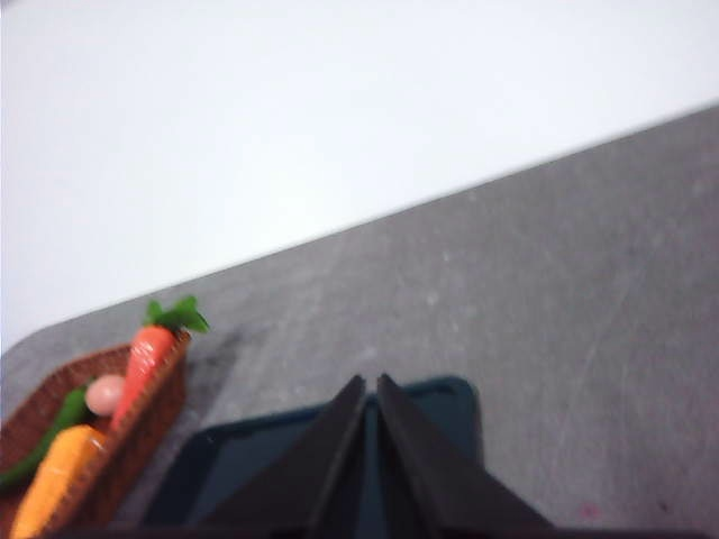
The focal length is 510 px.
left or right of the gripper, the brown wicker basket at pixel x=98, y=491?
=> Left!
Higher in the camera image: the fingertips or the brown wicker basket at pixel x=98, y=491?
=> The fingertips.
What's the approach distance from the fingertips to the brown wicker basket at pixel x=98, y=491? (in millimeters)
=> About 200 mm.
